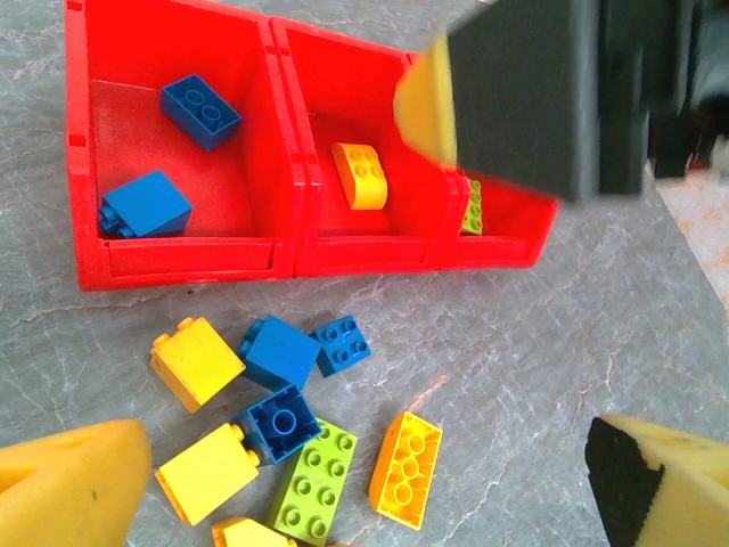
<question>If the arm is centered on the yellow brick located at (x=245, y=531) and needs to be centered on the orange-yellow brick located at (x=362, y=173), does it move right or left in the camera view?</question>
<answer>right</answer>
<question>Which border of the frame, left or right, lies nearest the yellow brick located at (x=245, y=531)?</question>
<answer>left</answer>
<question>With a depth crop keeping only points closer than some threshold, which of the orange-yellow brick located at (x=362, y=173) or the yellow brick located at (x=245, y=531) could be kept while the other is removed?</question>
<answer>the yellow brick</answer>
